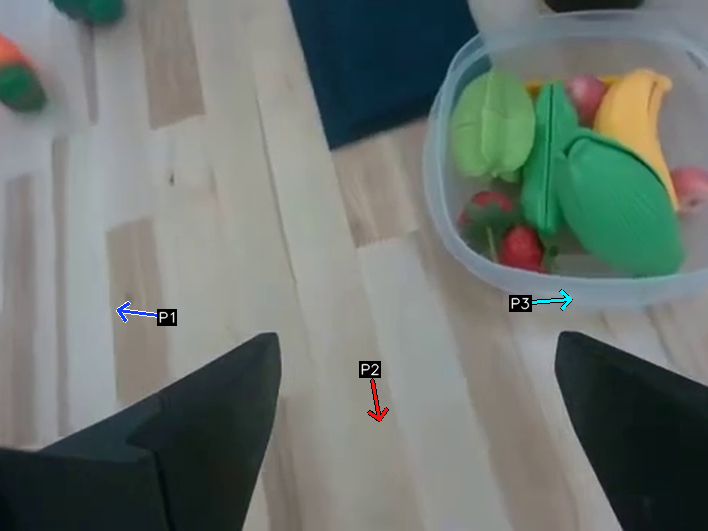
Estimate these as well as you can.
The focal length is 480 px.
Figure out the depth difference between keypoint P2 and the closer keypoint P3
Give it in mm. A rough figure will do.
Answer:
45 mm.
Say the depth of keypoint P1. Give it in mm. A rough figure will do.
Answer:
343 mm.
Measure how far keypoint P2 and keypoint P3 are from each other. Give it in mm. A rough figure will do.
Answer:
129 mm.
